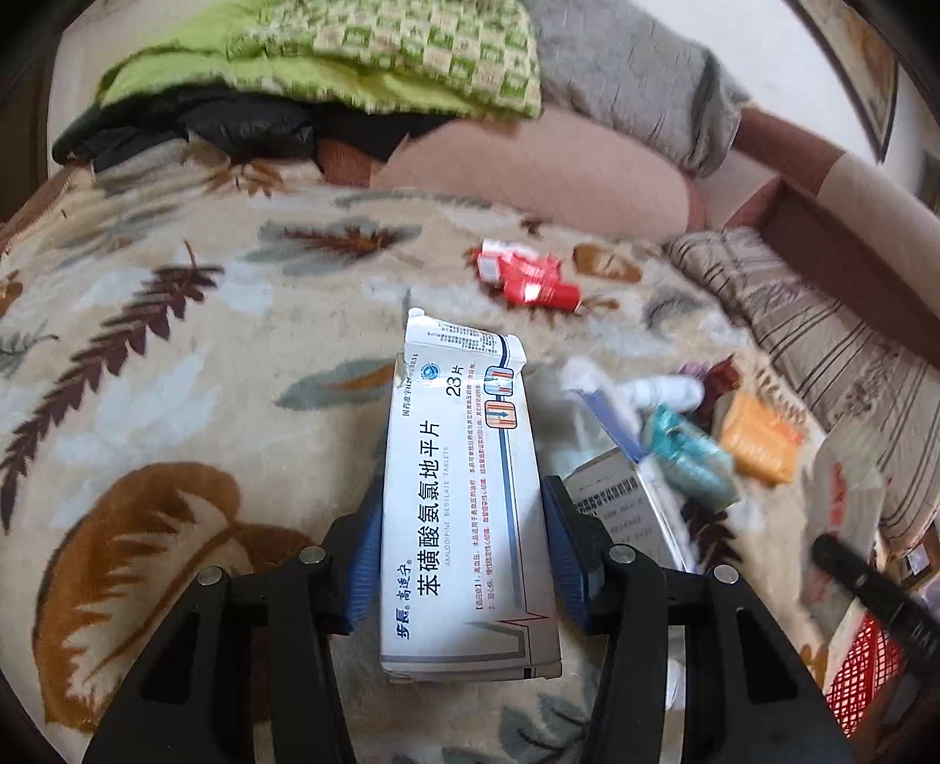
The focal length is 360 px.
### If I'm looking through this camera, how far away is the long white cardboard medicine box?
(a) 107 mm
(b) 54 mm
a

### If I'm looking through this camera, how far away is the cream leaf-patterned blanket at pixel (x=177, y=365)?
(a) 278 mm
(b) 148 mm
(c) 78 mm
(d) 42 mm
b

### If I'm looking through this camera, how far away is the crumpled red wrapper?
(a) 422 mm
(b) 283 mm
b

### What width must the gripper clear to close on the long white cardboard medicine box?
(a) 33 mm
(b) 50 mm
b

